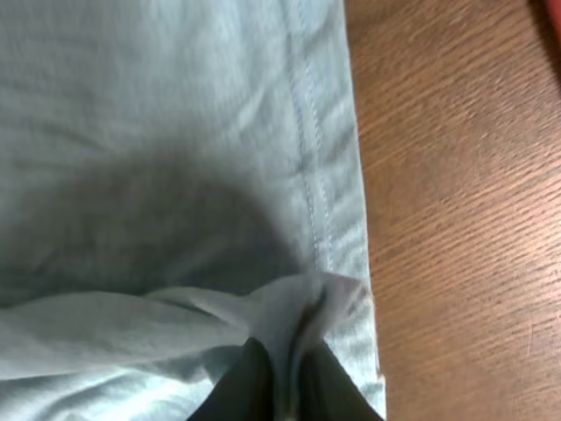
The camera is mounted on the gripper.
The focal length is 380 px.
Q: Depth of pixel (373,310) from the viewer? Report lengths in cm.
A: 15.2 centimetres
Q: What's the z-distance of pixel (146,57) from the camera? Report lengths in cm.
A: 14.7 centimetres
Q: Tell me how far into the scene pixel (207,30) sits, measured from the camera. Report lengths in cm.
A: 13.9 centimetres
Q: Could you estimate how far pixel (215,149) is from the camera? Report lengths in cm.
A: 15.4 centimetres
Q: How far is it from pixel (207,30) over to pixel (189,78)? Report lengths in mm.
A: 19 millimetres
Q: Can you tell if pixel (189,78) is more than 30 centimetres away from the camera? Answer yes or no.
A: No
